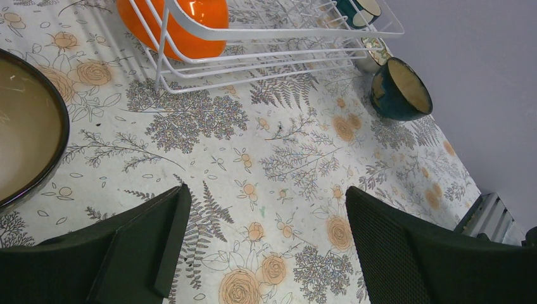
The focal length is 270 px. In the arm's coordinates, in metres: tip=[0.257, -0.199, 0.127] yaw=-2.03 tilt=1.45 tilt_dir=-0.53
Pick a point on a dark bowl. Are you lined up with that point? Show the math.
Dark bowl: at (399, 96)
Going straight down, the gripper lands at: (194, 238)
Offset right in the image ≈ 0.286 m
Offset up in the image ≈ 0.260 m
Image right, in the arm's axes = (cos(yaw), sin(yaw)) = (cos(-2.03), sin(-2.03)) = (-0.443, -0.896)
Image up, in the arm's axes = (-sin(yaw), cos(yaw)) = (0.896, -0.443)
Move = offset right * image right + offset up * image up = 0.286 * (-0.443, -0.896) + 0.260 * (0.896, -0.443) = (0.106, -0.371) m
Target = tip + move = (0.257, -0.199) + (0.106, -0.371) = (0.363, -0.570) m
Length of the move = sqrt(0.106^2 + (-0.371)^2) = 0.386 m
Lined up (within 0.02 m)? 0.386 >= 0.02, so no
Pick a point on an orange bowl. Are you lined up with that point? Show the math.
Orange bowl: at (217, 16)
Going straight down, the gripper lands at: (194, 238)
Offset right in the image ≈ -0.033 m (as if seen from straight overhead; perspective puts the point's pixel right of the landing spot)
Offset up in the image ≈ 0.206 m
Image right, in the arm's axes = (cos(yaw), sin(yaw)) = (cos(-2.03), sin(-2.03)) = (-0.443, -0.896)
Image up, in the arm's axes = (-sin(yaw), cos(yaw)) = (0.896, -0.443)
Move = offset right * image right + offset up * image up = -0.033 * (-0.443, -0.896) + 0.206 * (0.896, -0.443) = (0.199, -0.062) m
Target = tip + move = (0.257, -0.199) + (0.199, -0.062) = (0.456, -0.261) m
Length of the move = sqrt(0.199^2 + (-0.062)^2) = 0.208 m
Lined up (within 0.02 m)? 0.208 >= 0.02, so no
